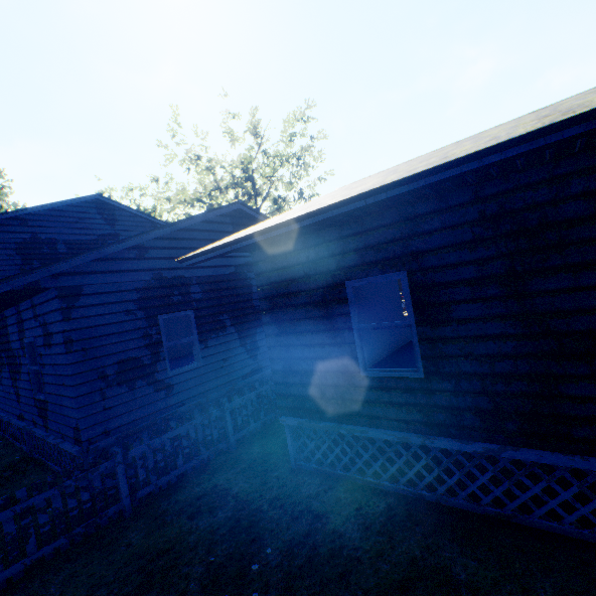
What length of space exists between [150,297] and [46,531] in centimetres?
486

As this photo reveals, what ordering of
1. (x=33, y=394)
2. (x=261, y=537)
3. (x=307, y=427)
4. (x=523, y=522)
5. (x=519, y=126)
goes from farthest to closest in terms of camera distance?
(x=33, y=394), (x=307, y=427), (x=261, y=537), (x=523, y=522), (x=519, y=126)

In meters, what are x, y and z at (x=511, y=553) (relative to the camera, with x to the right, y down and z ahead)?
(2.57, 3.06, 3.83)

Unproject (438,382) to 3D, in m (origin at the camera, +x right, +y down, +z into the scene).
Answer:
(2.02, 1.21, 4.60)

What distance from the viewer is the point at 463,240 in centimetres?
418

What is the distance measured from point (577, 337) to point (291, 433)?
16.5ft

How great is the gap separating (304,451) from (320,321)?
3181mm

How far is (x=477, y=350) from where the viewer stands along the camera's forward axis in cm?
424

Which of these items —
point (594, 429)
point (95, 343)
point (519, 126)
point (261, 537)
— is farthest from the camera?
point (95, 343)

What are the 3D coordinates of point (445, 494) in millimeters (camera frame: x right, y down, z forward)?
(2228, 2971, 4828)

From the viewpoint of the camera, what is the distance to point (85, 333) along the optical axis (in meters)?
7.08

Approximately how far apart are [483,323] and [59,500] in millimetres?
7045

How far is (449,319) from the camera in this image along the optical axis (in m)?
4.41

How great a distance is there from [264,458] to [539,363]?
225 inches

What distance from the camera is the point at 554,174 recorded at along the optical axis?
3548mm

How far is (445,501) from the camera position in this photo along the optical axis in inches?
189

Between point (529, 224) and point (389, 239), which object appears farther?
point (389, 239)

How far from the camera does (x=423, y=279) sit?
4.56 meters

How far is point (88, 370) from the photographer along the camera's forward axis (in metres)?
7.03

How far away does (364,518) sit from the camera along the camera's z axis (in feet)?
15.8

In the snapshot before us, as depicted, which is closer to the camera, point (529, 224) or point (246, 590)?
point (529, 224)

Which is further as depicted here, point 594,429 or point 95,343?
point 95,343

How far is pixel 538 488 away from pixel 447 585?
167cm
